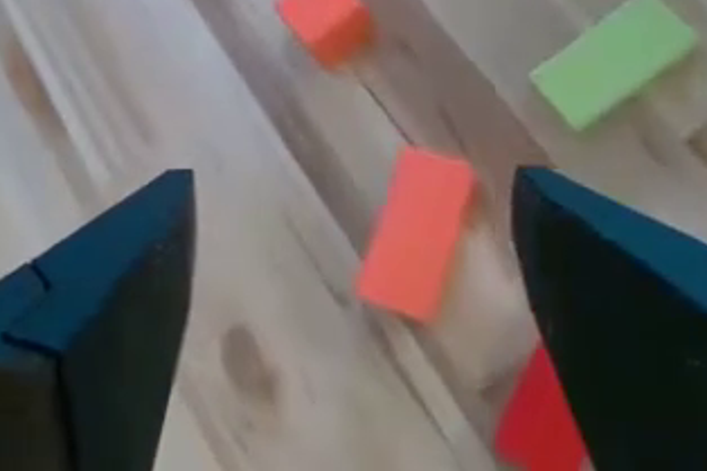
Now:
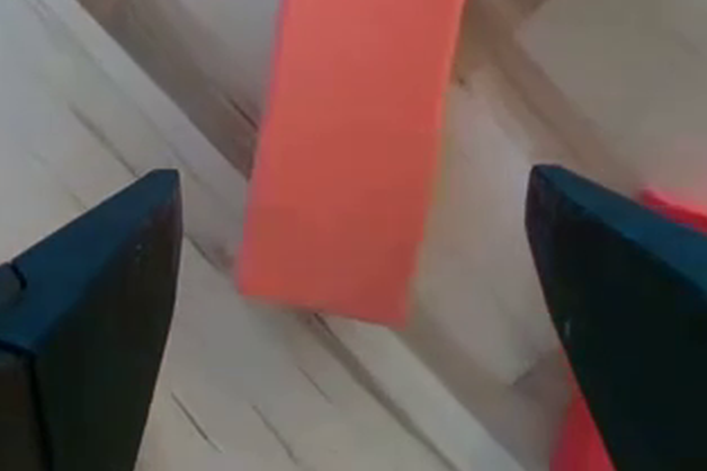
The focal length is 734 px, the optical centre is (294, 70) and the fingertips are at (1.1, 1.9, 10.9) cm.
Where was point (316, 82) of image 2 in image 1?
[404, 206]
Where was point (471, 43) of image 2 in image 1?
[479, 210]
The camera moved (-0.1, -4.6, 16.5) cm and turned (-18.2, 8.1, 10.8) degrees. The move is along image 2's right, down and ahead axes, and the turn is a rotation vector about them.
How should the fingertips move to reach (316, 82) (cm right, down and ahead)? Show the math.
Match in image 1: (404, 206)
Lens distortion: small
Without the rotation = (404, 206) rotated by (18.2, -8.1, -10.8) degrees = (300, -41)
Shift in y = -41 - 82 = -123 px
Pixels from centre = -41 - 70 = -111 px
Depth = (focal length * move down - pixels from centre * move ahead) / shift = (734 * (-4.6) - (-111) * 16.5) / (-123) = (-3376.4 - (-1831.5)) / (-123) = -1544.9 / (-123) = 12.6 cm
Right of the camera = (x - centre x) * depth / focal length = (316 - 294) * 12.6 / 734 = 0.4 cm
Down from the camera = (y - centre y) * depth / focal length = (82 - 70) * 12.6 / 734 = 0.2 cm
From the fingertips = (right, down, depth) - fingertips = (0.4, 0.2, 12.6) - (1.1, 1.9, 10.9) = (-0.7, -1.7, 1.7) cm
Between the fingers? no
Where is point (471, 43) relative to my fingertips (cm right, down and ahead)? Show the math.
Match in image 1: (479, 210)
Lens distortion: small
Without the rotation = (479, 210) rotated by (18.2, -8.1, -10.8) degrees = (372, -51)
Shift in x = 372 - 471 = -99 px
Pixels from centre = 372 - 294 = 78 px
Depth = (focal length * move right - pixels from centre * move ahead) / shift = (734 * (-0.1) - 78 * 16.5) / (-99) = (-73.4 - 1287) / (-99) = -1360.4 / (-99) = 13.7 cm
Right of the camera = (x - centre x) * depth / focal length = (471 - 294) * 13.7 / 734 = 3.3 cm
Down from the camera = (y - centre y) * depth / focal length = (43 - 70) * 13.7 / 734 = -0.5 cm
From the fingertips = (right, down, depth) - fingertips = (3.3, -0.5, 13.7) - (1.1, 1.9, 10.9) = (2.2, -2.4, 2.8) cm
Between the fingers? no
